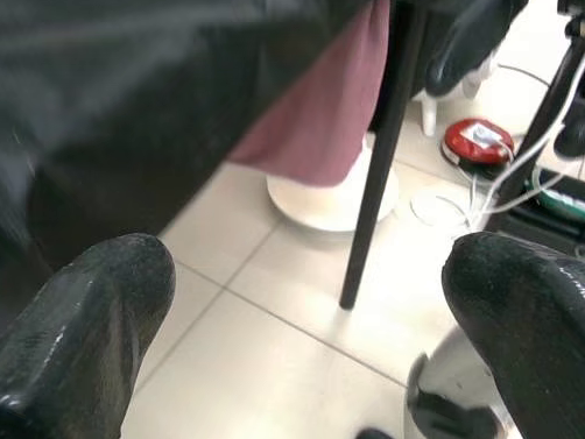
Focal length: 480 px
Do you see a black pole anywhere? (Y/N) -> Y
What distance separates the spot at pixel x=91, y=325 from the camera? A rough figure will do. -> The camera is 65 mm from the spot at pixel x=91, y=325.
Report the depth value at the spot at pixel x=536, y=314. A rough figure will do. -> 75 mm, roughly.
